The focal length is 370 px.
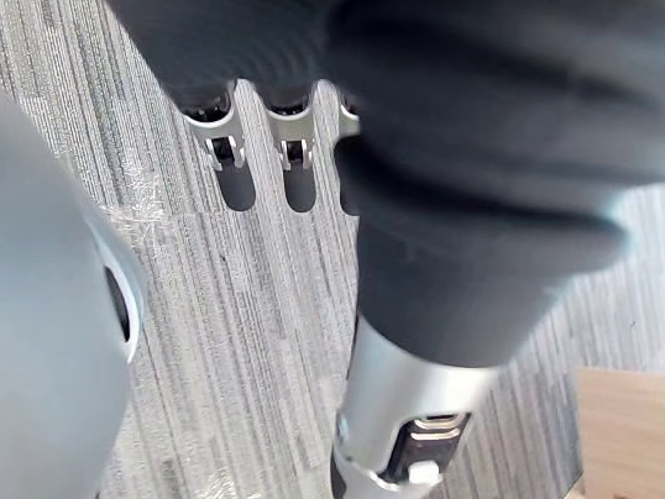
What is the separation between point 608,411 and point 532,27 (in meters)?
1.49

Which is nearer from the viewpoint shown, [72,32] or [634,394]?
[72,32]

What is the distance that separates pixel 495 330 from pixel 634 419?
4.759 ft

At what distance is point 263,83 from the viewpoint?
3.10 inches

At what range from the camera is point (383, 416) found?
2.66 inches

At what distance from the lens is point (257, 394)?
65.0cm

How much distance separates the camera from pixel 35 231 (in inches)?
7.10

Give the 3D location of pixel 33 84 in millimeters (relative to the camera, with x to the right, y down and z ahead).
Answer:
(-402, -221, 530)

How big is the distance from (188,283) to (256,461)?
0.33 meters

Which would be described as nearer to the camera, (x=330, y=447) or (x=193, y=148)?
(x=193, y=148)

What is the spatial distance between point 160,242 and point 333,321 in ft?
1.18

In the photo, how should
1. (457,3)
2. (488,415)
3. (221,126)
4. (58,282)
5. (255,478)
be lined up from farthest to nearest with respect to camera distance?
(488,415), (255,478), (58,282), (221,126), (457,3)

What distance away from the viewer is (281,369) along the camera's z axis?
68.3 centimetres

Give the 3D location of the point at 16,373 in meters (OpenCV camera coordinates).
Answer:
(-0.132, 0.052, 0.157)

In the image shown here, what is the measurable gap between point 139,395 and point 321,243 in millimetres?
416

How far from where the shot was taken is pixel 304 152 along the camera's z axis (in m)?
0.16

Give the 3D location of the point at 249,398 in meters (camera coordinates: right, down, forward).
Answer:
(-0.144, 0.259, 0.641)

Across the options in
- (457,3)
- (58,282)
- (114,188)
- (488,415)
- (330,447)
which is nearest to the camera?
(457,3)

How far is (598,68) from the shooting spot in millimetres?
40

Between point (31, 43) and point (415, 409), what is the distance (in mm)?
707

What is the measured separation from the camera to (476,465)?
996 mm

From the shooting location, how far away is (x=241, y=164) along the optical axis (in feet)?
0.56

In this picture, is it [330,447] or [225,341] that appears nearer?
[225,341]
